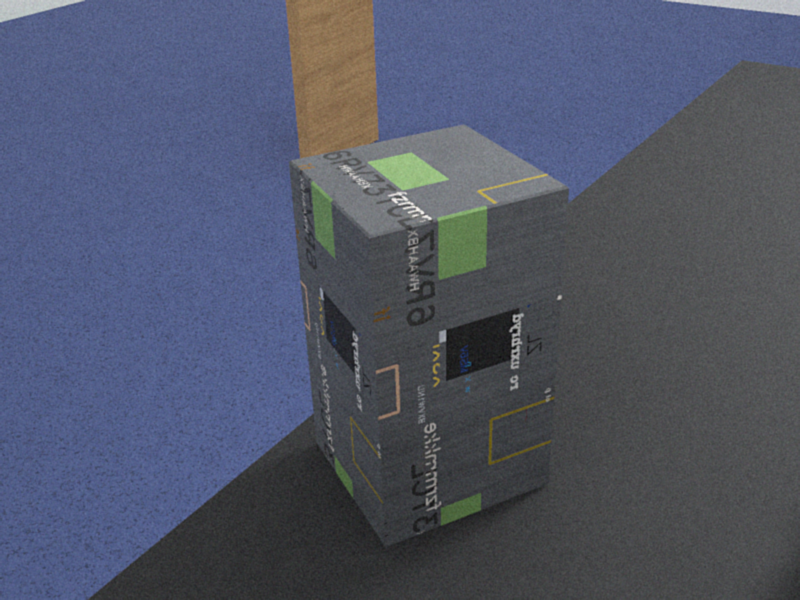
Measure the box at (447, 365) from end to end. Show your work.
Real size ≈ 15.1 cm
Endpoints: (424, 133), (462, 516)
Apparent size = √((462 − 424)² + (516 − 133)²) = 385 px
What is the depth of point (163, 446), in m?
1.706
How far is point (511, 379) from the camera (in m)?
0.341
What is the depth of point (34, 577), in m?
1.440
